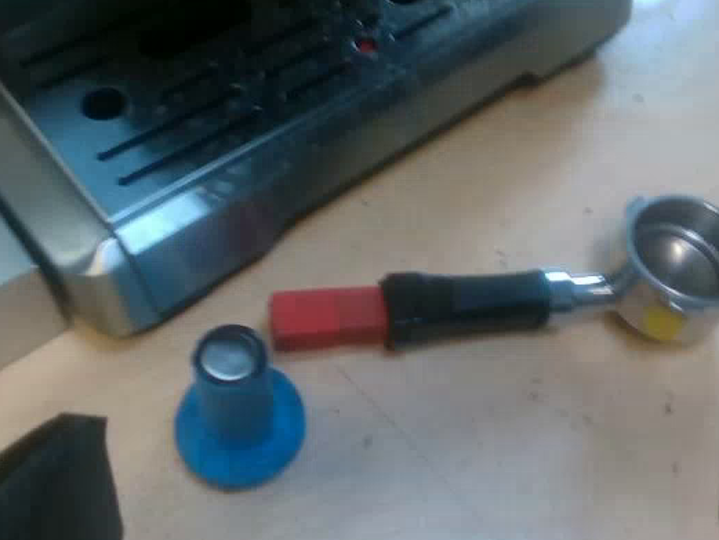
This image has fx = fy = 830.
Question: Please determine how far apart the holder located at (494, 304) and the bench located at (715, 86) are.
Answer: 21.1 cm

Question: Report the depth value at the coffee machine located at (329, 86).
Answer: 36.6 cm

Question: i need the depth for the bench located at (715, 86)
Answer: 45.6 cm

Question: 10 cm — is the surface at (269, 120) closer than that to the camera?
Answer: no

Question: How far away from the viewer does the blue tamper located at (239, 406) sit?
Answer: 28.7 cm

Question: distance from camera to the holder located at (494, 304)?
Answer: 34.8 cm

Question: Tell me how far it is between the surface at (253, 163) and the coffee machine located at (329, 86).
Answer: 5.2 cm

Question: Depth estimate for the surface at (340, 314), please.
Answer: 34.3 cm

